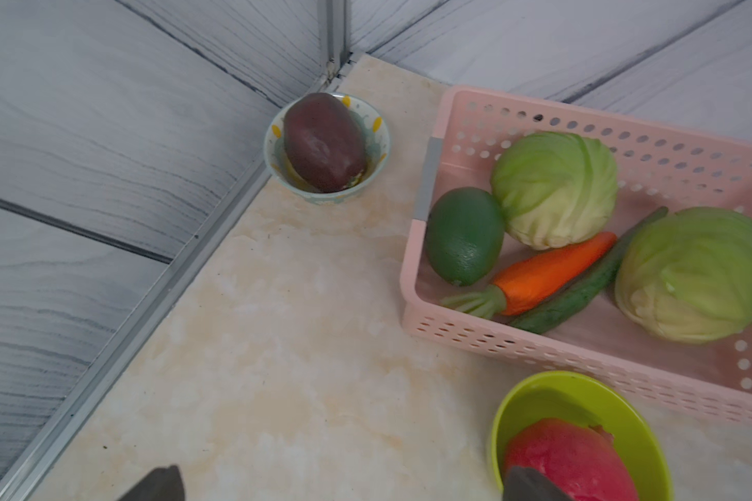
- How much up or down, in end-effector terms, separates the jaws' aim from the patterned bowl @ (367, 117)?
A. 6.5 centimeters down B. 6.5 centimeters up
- B. 6.5 centimeters up
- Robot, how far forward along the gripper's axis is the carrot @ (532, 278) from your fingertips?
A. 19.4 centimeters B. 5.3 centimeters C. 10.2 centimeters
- A. 19.4 centimeters
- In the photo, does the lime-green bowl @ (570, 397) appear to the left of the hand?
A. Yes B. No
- B. No
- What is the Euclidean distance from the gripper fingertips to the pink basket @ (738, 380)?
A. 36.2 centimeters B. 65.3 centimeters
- A. 36.2 centimeters
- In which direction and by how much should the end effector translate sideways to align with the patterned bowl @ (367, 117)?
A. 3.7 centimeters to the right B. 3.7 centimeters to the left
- A. 3.7 centimeters to the right
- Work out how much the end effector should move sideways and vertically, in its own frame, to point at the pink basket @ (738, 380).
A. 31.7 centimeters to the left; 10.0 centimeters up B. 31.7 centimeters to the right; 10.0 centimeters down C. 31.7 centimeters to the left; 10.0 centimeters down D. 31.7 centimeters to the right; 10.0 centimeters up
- B. 31.7 centimeters to the right; 10.0 centimeters down
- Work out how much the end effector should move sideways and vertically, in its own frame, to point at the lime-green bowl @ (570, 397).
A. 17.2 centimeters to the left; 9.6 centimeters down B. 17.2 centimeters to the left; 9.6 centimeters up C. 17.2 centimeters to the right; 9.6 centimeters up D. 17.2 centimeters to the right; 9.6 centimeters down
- D. 17.2 centimeters to the right; 9.6 centimeters down
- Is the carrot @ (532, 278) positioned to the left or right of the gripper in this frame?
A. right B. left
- A. right
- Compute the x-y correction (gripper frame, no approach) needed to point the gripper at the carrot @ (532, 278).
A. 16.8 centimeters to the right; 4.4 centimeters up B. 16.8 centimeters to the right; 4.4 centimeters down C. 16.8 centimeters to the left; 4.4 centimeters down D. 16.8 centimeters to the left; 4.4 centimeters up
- B. 16.8 centimeters to the right; 4.4 centimeters down
